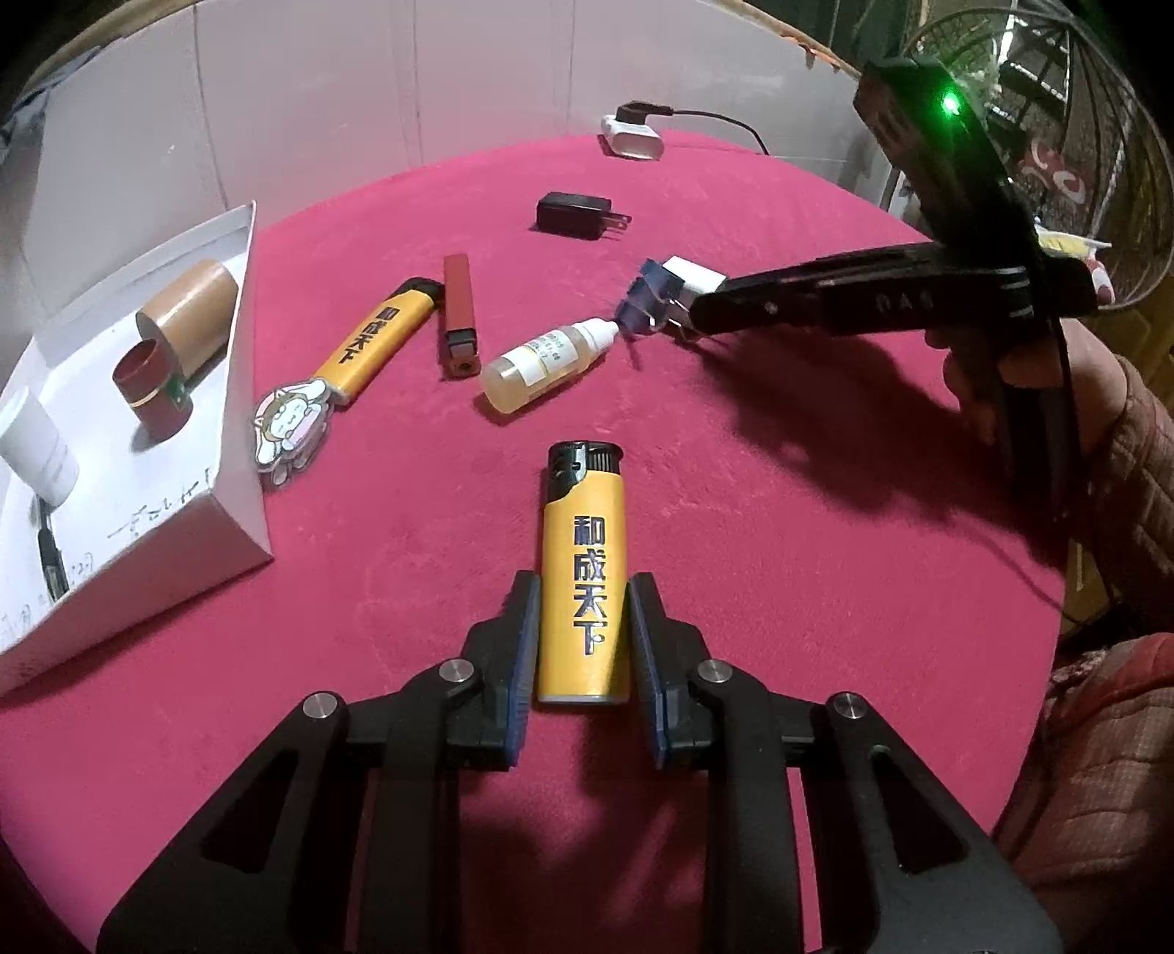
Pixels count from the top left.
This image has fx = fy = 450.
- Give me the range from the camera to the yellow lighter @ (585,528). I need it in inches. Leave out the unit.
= 4.9
